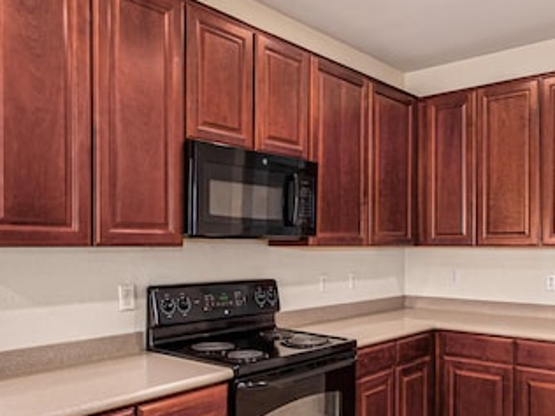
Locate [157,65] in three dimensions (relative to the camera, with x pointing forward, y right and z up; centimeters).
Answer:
(247, -48, 58)

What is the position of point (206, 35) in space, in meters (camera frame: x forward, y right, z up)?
(2.66, -0.30, 0.77)

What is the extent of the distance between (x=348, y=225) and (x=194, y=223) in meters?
1.15

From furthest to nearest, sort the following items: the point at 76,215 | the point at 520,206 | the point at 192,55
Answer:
the point at 520,206, the point at 192,55, the point at 76,215

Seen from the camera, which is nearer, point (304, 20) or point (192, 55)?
point (192, 55)

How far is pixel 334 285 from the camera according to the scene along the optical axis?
3731 millimetres

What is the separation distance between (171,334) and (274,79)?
1.37 metres

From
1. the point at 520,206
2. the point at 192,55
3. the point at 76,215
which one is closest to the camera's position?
the point at 76,215

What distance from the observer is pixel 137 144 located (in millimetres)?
2396

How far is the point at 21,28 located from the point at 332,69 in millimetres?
1688

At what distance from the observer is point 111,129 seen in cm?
232

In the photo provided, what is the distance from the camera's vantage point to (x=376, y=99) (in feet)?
11.8

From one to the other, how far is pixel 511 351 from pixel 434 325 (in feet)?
1.67

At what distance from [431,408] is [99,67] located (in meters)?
2.63

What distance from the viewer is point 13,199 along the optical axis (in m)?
2.07

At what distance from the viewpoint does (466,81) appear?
4.02 m

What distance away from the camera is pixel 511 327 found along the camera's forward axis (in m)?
3.19

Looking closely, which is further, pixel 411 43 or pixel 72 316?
pixel 411 43

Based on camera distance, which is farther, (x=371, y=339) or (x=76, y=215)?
(x=371, y=339)

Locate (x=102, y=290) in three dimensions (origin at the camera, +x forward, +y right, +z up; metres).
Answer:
(2.61, -0.75, -0.37)

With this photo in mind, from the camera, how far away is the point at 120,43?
2374 millimetres

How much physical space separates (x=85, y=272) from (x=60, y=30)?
3.23 ft

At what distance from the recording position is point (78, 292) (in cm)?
254
